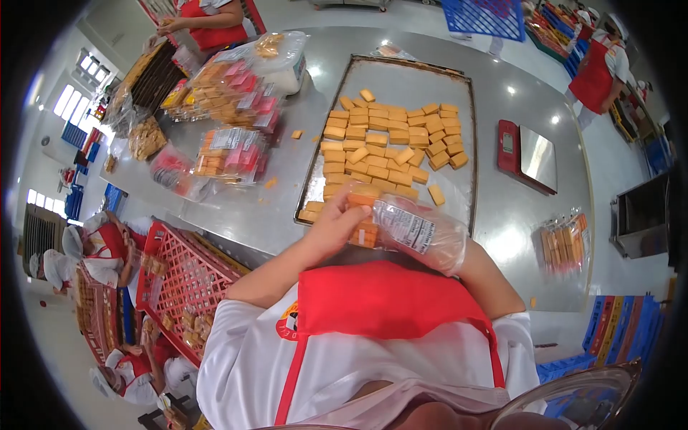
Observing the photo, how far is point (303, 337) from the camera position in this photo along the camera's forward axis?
196 millimetres

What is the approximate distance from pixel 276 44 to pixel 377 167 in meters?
0.381

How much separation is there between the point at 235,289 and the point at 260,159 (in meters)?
0.285

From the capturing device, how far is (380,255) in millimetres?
452

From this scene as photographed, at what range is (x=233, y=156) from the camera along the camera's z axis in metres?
0.386

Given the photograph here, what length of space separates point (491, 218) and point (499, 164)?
0.415ft

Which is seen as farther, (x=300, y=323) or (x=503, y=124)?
(x=503, y=124)

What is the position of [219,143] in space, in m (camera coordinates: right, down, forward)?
(-0.264, -0.151, 0.375)

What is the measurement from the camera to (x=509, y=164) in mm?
391

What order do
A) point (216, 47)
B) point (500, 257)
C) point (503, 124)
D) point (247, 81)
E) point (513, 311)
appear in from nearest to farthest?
1. point (513, 311)
2. point (247, 81)
3. point (500, 257)
4. point (503, 124)
5. point (216, 47)

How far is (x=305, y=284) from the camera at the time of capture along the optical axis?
0.260m

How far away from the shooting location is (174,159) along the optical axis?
37.4 cm

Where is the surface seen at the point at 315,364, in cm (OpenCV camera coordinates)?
(-3.1, 13.7, 16.9)

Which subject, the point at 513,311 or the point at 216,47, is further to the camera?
the point at 216,47

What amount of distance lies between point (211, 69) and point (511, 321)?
677 mm

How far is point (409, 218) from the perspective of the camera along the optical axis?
25.0cm

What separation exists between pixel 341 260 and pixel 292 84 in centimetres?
44.2

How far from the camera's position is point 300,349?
184 millimetres

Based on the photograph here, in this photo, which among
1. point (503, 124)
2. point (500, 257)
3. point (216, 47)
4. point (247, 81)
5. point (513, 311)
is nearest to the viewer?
point (513, 311)

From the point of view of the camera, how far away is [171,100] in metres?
0.468

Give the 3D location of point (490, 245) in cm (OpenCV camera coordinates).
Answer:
(29.6, 5.8, 38.6)

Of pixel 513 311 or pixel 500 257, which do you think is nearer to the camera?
pixel 513 311

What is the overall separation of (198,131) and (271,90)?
424mm
